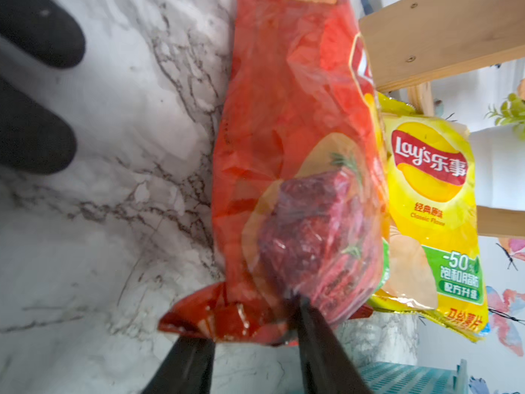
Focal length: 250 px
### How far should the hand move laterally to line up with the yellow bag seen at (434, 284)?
Estimate: 0.140 meters to the right.

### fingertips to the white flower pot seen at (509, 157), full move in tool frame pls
It's 0.346 meters to the right, 0.047 meters down and 0.255 meters forward.

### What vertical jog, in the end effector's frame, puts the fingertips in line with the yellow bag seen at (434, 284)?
The up/down move of the end effector in its own frame that lines it up with the yellow bag seen at (434, 284) is 0.074 meters down.

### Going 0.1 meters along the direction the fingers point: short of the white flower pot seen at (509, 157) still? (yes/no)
Yes.

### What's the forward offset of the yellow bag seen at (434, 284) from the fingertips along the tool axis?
Estimated 0.079 meters.

